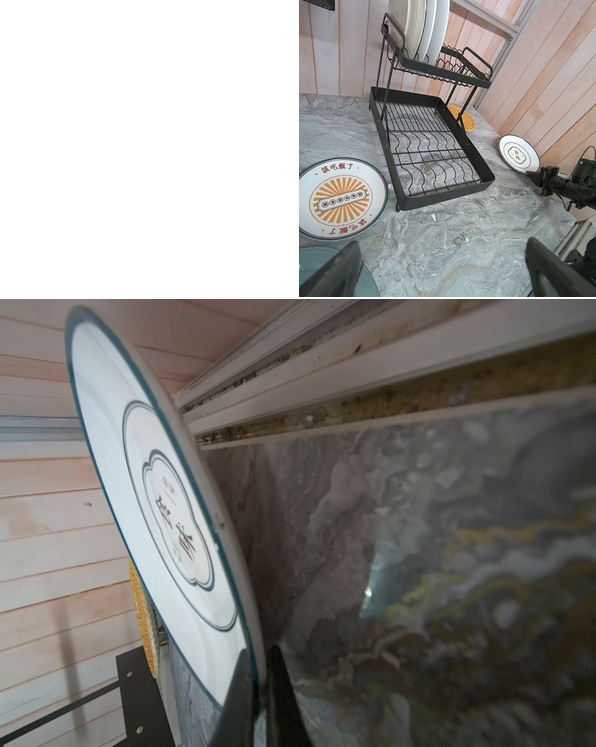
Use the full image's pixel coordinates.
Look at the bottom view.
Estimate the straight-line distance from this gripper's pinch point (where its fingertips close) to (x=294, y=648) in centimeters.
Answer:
1.7

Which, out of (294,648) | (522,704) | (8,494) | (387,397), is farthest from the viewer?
(8,494)

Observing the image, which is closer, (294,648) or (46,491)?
(294,648)

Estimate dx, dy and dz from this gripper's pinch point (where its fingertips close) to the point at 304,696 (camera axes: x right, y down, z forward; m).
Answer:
(0.019, 0.015, 0.008)

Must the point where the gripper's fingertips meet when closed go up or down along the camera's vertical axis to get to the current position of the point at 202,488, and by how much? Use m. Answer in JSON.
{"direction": "up", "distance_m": 0.057}

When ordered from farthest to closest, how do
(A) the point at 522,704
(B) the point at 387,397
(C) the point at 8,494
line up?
(C) the point at 8,494 → (B) the point at 387,397 → (A) the point at 522,704

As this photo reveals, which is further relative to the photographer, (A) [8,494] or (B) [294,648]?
(A) [8,494]

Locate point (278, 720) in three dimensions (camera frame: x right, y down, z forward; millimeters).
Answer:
(-5, 46, 63)

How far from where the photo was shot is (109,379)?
107 mm

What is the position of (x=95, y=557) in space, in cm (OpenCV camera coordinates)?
(-40.2, 6.4, 43.6)

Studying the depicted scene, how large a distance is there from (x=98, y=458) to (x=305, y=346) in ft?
0.51

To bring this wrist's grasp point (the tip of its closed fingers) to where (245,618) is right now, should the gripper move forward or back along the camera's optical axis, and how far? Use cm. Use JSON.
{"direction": "back", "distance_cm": 2.5}

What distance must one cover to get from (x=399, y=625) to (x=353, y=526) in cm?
2.5

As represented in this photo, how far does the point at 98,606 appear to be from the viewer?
0.46 metres

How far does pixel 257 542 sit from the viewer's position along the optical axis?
0.11m

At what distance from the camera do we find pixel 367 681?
7.6 centimetres

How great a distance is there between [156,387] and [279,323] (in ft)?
0.34

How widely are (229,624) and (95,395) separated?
13.8cm

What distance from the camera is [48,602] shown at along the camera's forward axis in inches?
15.77

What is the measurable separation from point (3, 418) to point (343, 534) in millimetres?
511

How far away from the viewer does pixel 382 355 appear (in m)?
0.07

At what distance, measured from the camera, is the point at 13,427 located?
306mm

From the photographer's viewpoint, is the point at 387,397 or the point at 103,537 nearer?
the point at 387,397

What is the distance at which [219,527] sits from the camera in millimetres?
64

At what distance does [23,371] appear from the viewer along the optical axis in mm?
181

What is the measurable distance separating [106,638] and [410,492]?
64.6 cm

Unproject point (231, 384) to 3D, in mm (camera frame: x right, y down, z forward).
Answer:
(-55, -104, 192)
